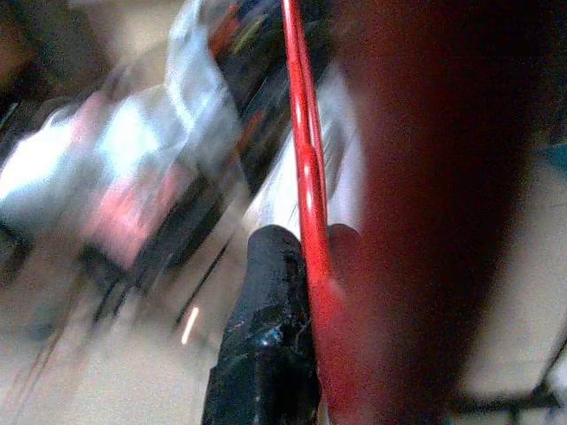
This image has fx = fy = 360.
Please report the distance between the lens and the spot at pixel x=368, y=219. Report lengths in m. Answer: 0.123 m.
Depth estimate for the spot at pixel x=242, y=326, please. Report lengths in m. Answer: 0.063 m.
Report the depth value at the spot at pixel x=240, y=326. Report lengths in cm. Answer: 6.3 cm.
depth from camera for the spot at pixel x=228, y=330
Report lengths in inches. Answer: 2.5 in.
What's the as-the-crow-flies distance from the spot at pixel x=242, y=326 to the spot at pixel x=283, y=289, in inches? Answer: 0.5 in.
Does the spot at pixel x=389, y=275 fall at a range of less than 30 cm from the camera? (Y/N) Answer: Y.
